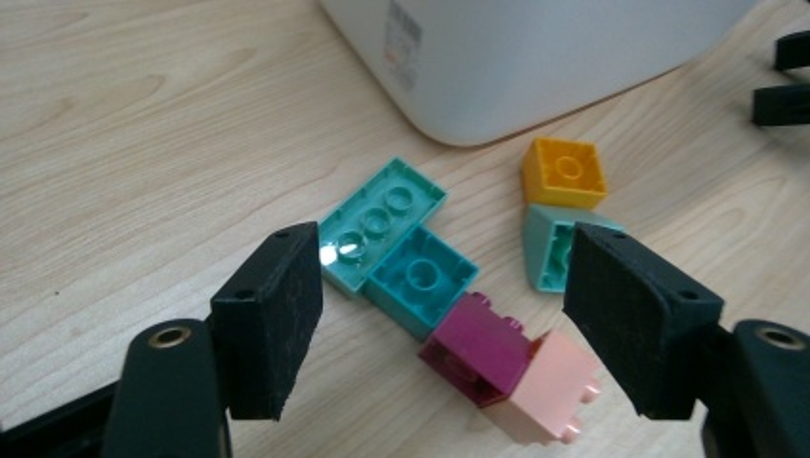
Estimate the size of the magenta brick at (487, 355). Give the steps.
Physical span ≈ 3.1 cm
Opposite edges: (444, 321), (518, 380)
Span in pixels = √((518 - 444)² + (380 - 321)²) = 95 px
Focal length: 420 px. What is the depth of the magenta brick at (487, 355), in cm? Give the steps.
Distance from the camera = focal length × physical span / span in pixels = 420 × 3.1 / 95 = 13.7 cm
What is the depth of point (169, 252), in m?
0.171
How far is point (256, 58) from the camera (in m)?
0.232
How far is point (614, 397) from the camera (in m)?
0.170
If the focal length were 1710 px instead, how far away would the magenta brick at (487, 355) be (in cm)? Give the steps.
Distance from the camera = focal length × physical span / span in pixels = 1710 × 3.1 / 95 = 55.8 cm
